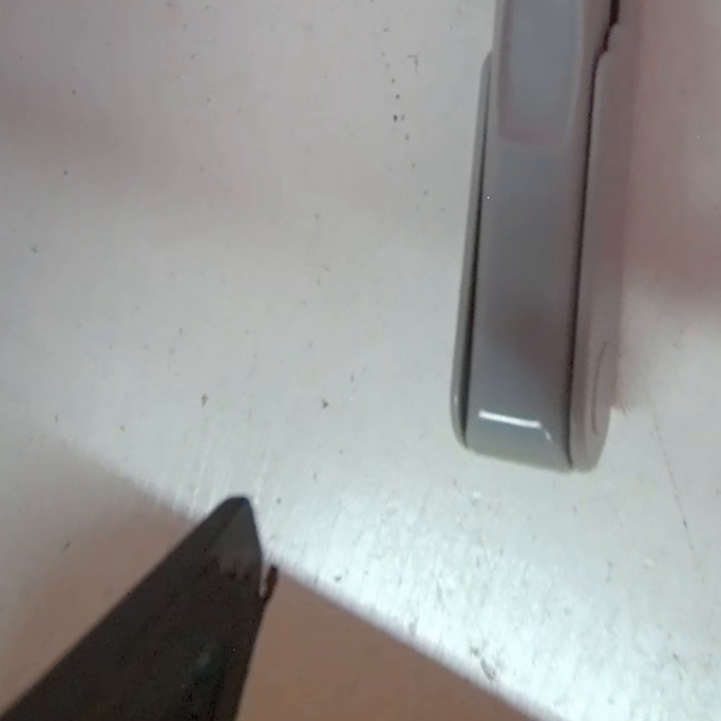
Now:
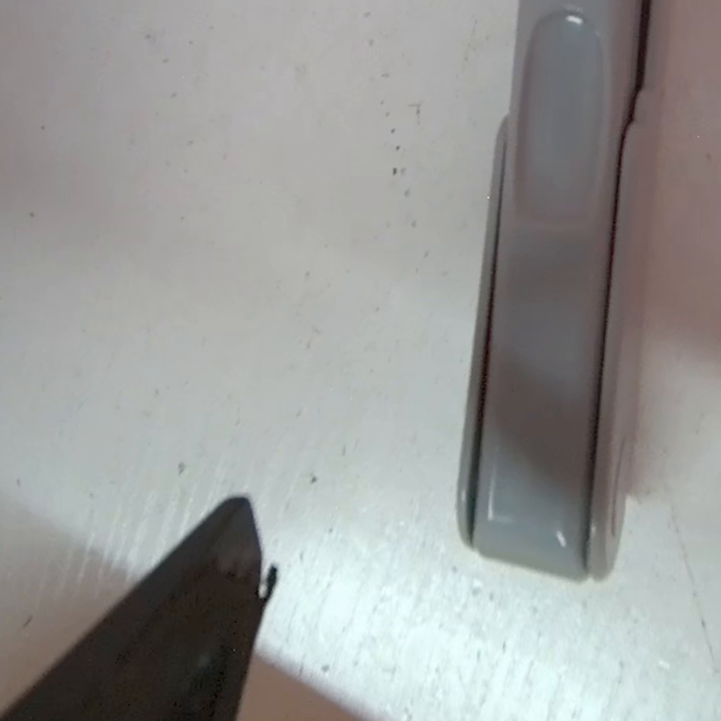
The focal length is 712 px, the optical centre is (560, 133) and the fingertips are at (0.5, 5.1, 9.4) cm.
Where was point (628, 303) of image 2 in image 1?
[605, 221]
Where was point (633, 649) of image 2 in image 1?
[620, 550]
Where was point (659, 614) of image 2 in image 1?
[643, 517]
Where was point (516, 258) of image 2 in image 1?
[500, 177]
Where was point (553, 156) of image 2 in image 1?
[532, 82]
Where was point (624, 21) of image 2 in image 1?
out of view
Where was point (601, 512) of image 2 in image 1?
[581, 410]
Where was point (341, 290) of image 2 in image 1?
[348, 229]
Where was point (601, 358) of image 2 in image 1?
[578, 269]
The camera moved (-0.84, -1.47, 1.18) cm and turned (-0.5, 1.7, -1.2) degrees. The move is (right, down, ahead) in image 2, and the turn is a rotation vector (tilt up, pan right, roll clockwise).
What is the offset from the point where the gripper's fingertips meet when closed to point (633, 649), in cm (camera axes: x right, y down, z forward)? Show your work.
In image 1: (620, 550)
Lens distortion: small
Without the rotation = (620, 550) rotated by (0.5, -1.7, 1.2) degrees = (590, 542)
Parallax in y = 542 - 649 = -107 px
Pixels from centre = 542 - 133 = 409 px
Depth = (focal length * move down - pixels from centre * move ahead) / parallax = (712 * (-1.47) - 409 * 1.18) / (-107) = (-1046.64 - 482.62) / (-107) = -1529.26 / (-107) = 14.3 cm
Right of the camera ≈ 1.5 cm
Down from the camera ≈ 9.7 cm
Offset = (right, down, depth) - fingertips = (1.5, 9.7, 14.3) - (0.5, 5.1, 9.4) = (1.0, 4.6, 4.9) cm
Between the fingers? no
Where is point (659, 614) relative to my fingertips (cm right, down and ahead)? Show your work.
In image 1: (643, 517)
Lens distortion: small
Without the rotation = (643, 517) rotated by (0.5, -1.7, 1.2) degrees = (613, 509)
Parallax in y = 509 - 614 = -105 px
Pixels from centre = 509 - 133 = 376 px
Depth = (focal length * move down - pixels from centre * move ahead) / parallax = (712 * (-1.47) - 376 * 1.18) / (-105) = (-1046.64 - 443.68) / (-105) = -1490.32 / (-105) = 14.2 cm
Right of the camera ≈ 2.0 cm
Down from the camera ≈ 9.0 cm
Offset = (right, down, depth) - fingertips = (2.0, 9.0, 14.2) - (0.5, 5.1, 9.4) = (1.5, 3.9, 4.8) cm
Between the fingers? no
